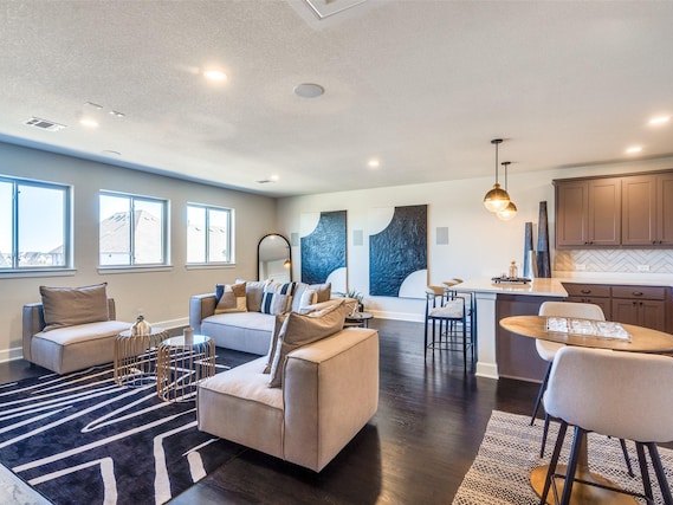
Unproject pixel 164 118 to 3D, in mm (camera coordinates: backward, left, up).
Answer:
(-3391, 1677, 1310)

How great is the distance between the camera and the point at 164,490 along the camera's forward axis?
1.90 meters

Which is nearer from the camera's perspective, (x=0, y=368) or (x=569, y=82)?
(x=569, y=82)

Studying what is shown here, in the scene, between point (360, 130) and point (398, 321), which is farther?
point (398, 321)

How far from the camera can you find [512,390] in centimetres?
326

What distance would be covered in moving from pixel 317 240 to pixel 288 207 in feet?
3.83

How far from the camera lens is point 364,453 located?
2.26 meters

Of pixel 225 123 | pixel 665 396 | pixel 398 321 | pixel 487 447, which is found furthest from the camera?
pixel 398 321

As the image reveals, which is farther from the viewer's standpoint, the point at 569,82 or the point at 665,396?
the point at 569,82

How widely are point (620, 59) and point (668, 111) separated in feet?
4.73

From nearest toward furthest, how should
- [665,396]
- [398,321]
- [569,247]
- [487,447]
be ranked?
[665,396], [487,447], [569,247], [398,321]

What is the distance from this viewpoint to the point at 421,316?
257 inches

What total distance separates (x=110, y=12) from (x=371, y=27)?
1.45 m

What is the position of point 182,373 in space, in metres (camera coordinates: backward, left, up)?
(-3.68, 1.63, -1.28)

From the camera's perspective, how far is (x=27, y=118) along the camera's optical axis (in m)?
3.40

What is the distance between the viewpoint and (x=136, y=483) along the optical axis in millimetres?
1967

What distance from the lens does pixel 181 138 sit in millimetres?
3998

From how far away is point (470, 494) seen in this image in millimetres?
1840

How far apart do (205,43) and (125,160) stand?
3552 mm

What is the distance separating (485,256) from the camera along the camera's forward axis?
5.99 meters

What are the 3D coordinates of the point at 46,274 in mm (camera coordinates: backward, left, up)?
(-4530, 3775, -290)

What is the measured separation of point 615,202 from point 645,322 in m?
1.66

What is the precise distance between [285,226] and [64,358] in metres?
5.15
